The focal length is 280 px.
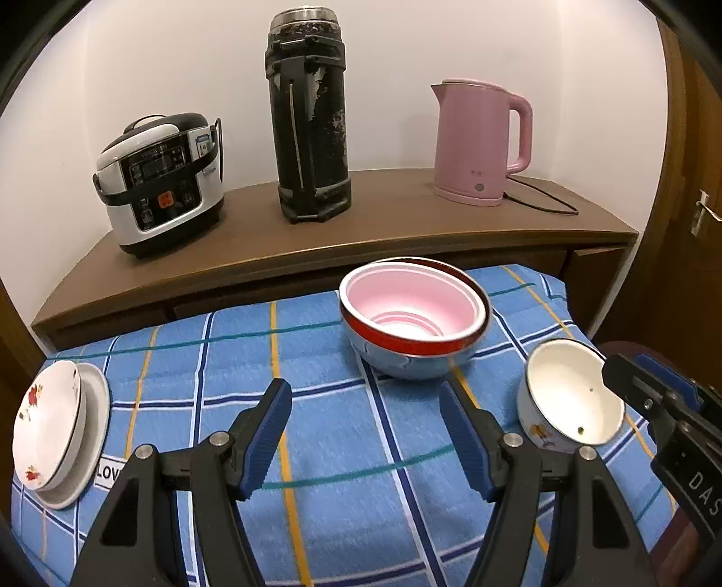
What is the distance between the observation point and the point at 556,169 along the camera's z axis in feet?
2.313

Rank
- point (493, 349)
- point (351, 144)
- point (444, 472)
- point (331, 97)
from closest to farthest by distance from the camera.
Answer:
point (444, 472) < point (493, 349) < point (331, 97) < point (351, 144)

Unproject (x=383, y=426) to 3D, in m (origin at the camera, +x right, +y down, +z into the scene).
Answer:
(0.015, 0.089, 0.201)

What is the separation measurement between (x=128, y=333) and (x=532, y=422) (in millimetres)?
457

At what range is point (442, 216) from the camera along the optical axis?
391mm

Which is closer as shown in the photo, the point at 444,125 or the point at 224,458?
the point at 224,458

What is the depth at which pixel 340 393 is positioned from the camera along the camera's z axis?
0.225 m

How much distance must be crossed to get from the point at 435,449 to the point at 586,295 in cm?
62.3

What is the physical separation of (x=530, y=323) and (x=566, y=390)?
0.324 feet

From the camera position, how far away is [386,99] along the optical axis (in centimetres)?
52.4

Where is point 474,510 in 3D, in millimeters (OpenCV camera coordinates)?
(77, 137, 145)

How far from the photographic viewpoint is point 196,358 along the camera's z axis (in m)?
0.246

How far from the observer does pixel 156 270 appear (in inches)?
11.98

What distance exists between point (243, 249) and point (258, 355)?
0.495 ft

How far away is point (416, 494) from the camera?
159 mm

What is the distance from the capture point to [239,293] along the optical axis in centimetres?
32.7

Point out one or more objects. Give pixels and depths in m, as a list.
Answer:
- pink bowl [413, 300]: 0.262 m
- blue checked cloth [315, 433]: 0.197 m
- small white enamel bowl [571, 398]: 0.195 m
- wooden counter [361, 225]: 0.364 m
- pink kettle [478, 140]: 0.375 m
- black thermos [309, 118]: 0.286 m

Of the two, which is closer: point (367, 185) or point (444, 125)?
point (444, 125)
